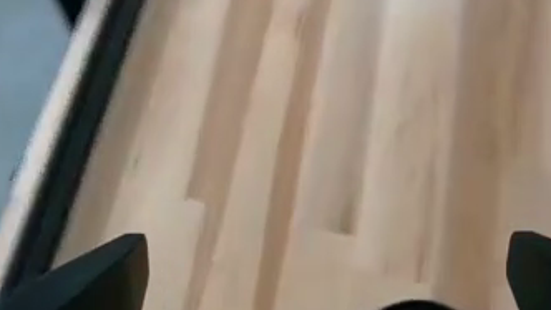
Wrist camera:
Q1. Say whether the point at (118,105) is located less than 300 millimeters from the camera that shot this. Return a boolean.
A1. false

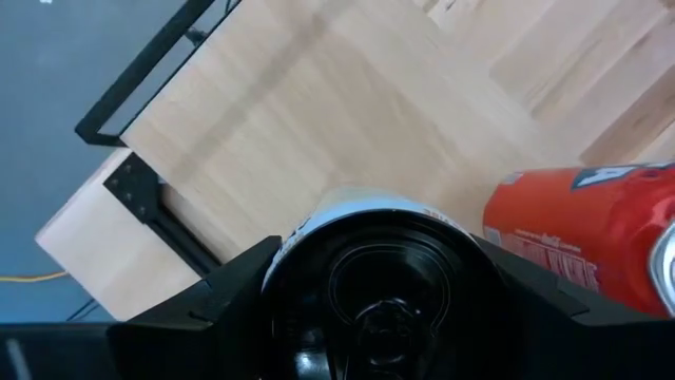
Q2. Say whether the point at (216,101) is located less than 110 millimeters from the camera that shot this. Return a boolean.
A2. false

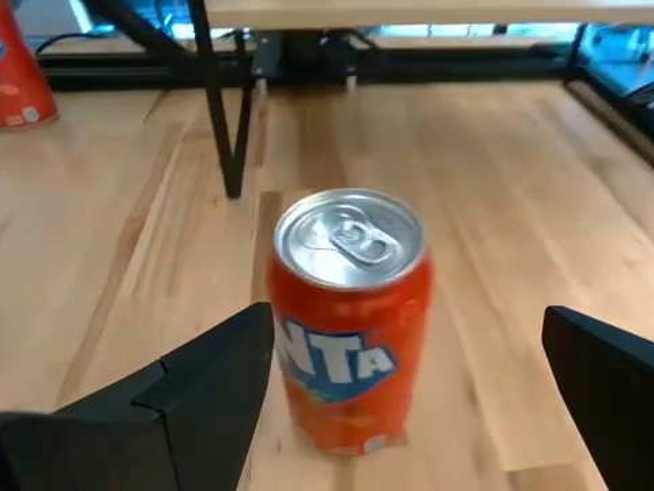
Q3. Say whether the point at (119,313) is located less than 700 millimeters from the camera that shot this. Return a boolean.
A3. true

